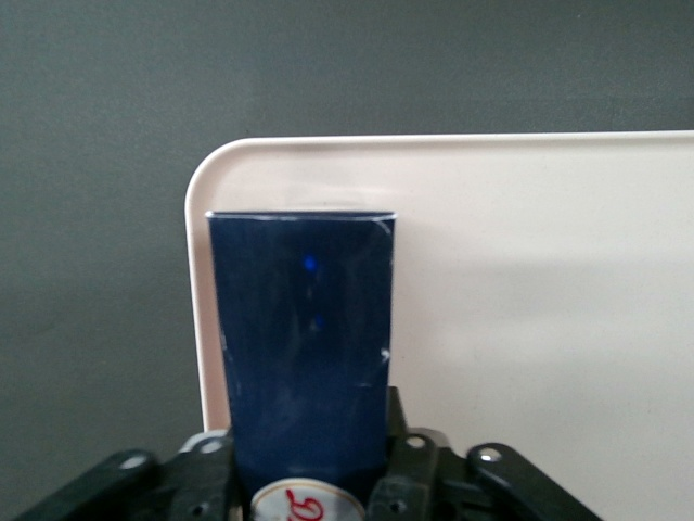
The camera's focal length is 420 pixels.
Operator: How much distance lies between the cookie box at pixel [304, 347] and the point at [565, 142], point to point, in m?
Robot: Straight line: 0.18 m.
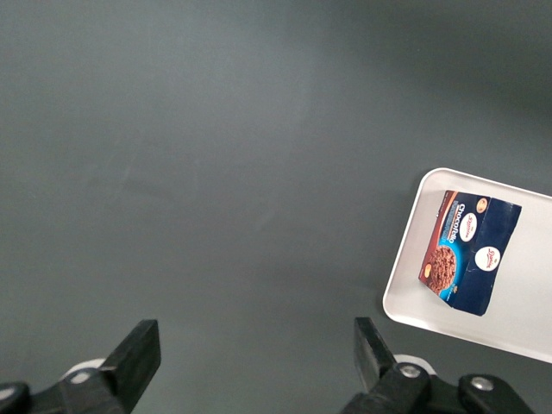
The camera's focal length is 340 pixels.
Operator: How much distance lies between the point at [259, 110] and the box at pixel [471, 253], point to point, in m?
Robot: Straight line: 0.37 m.
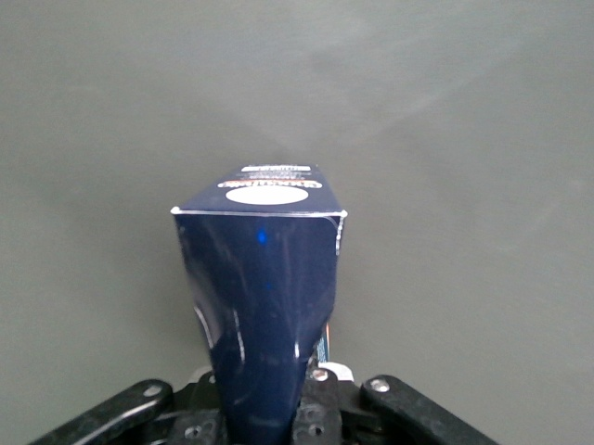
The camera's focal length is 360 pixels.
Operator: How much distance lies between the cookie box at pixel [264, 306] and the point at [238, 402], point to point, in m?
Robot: Straight line: 0.03 m.
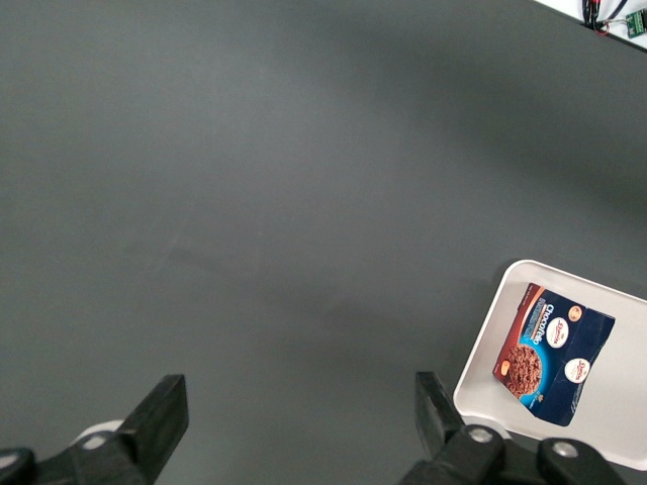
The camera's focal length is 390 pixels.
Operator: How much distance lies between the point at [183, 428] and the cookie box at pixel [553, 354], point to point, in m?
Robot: Straight line: 0.49 m.
